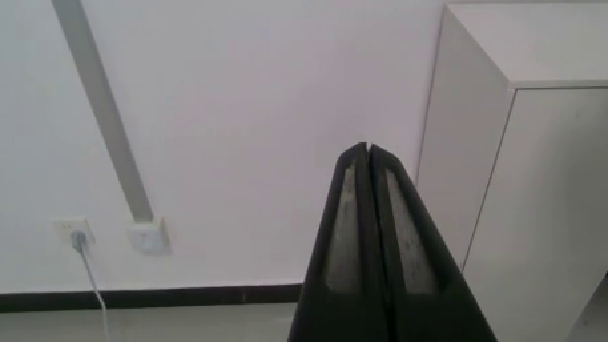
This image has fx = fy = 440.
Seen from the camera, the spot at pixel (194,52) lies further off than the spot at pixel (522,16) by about thirteen centimetres.
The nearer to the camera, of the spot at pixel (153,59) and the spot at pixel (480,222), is the spot at pixel (480,222).
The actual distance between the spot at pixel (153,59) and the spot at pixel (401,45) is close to forty-four centimetres.
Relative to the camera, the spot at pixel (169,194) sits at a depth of ninety-eight centimetres.
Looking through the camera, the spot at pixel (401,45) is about seventy-eight centimetres away.
